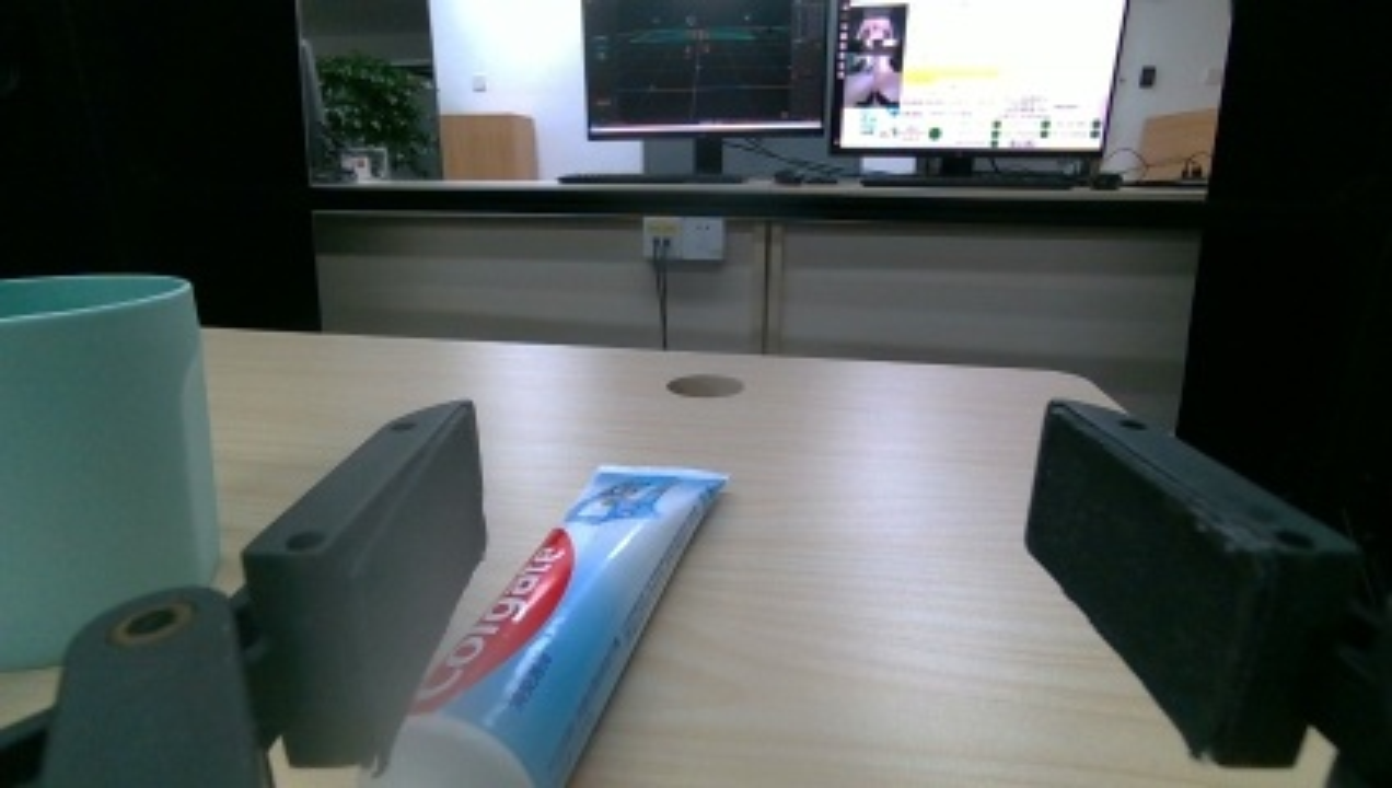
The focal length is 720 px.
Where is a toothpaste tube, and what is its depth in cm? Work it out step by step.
Position in the image: (566, 605)
Edges: (496, 601), (620, 677)
Size in the image = sqrt((620 - 496)^2 + (677 - 601)^2) = 145 px
Real size: about 3.6 cm
Depth = focal length * real size / size in the image = 720 * 3.6 / 145 = 17.9 cm
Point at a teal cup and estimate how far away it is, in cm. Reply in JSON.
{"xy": [90, 458], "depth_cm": 19.2}
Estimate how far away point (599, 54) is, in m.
1.781
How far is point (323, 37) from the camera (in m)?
3.297
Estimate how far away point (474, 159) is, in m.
2.696
